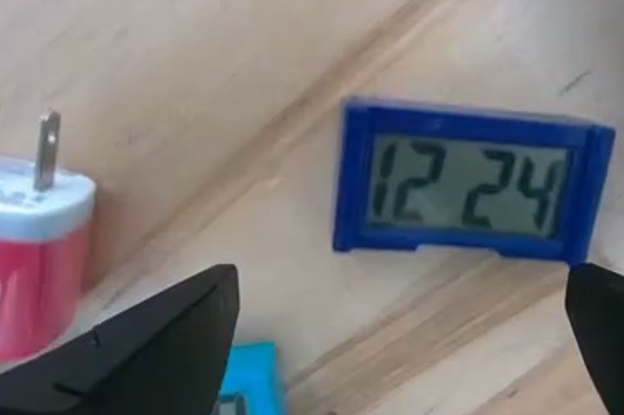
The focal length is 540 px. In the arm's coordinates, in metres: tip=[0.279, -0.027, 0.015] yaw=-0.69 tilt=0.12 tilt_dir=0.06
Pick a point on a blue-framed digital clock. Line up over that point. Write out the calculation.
Blue-framed digital clock: pixel (462, 176)
Where the gripper would land: (395, 250)
Gap right in the picture ≈ 0.016 m
Gap up in the picture ≈ 0.017 m
Picture right, in the arm's axes = (cos(yaw), sin(yaw)) = (cos(-0.69), sin(-0.69)) = (0.771, -0.637)
Picture up, in the arm's axes = (-sin(yaw), cos(yaw)) = (0.637, 0.771)
Move = gap right · picture right + gap up · picture up = 0.016 · (0.771, -0.637) + 0.017 · (0.637, 0.771) = (0.023, 0.003) m
Target = tip + move = (0.279, -0.027) + (0.023, 0.003) = (0.302, -0.024) m
Distance to move = √(0.023² + 0.003²) = 0.023 m
Lined up before the move (within 0.02 m)? 0.023 ≥ 0.02, so no
